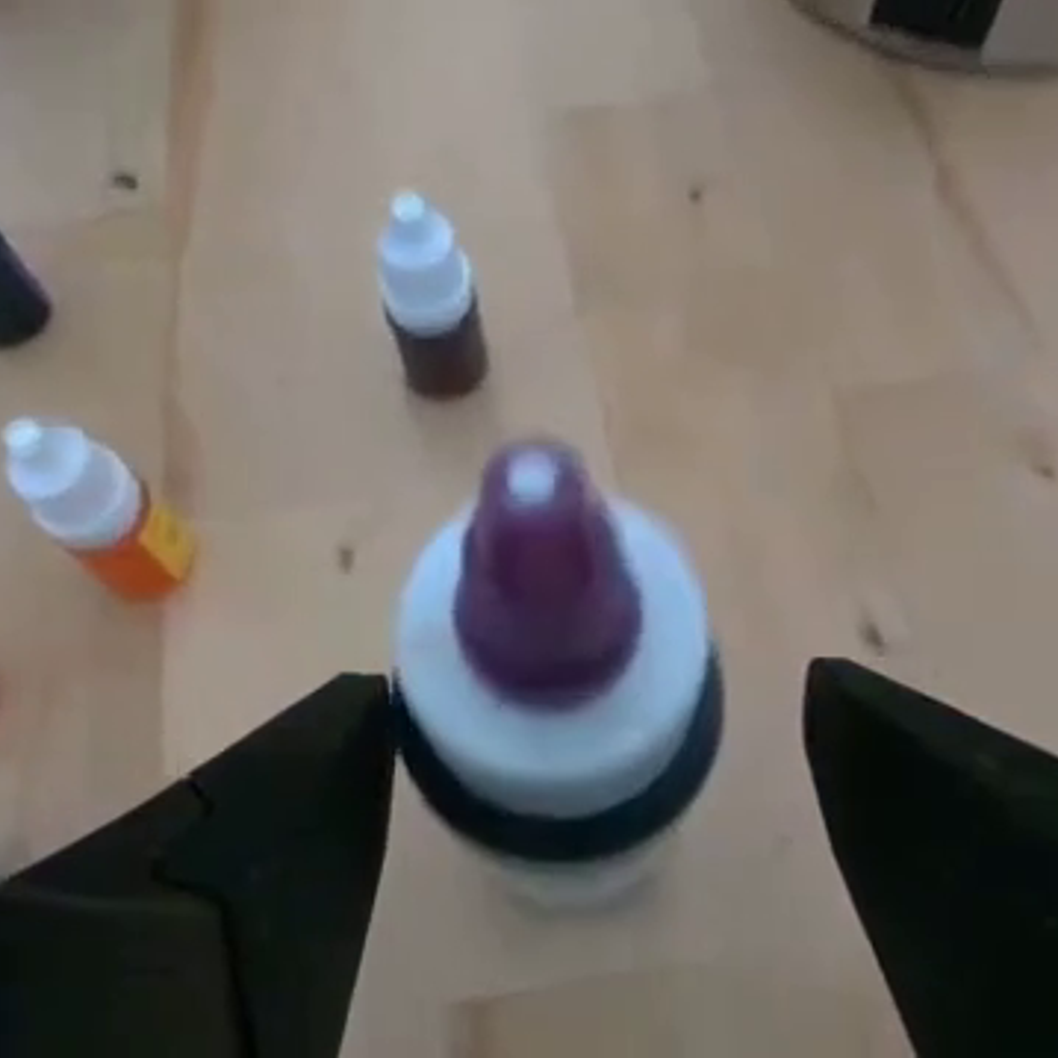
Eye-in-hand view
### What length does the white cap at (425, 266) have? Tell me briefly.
2.6 cm, roughly.

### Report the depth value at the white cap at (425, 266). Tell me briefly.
It's roughly 17.6 cm from the lens.

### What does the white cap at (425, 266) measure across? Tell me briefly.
I'd put it at 1.6 cm.

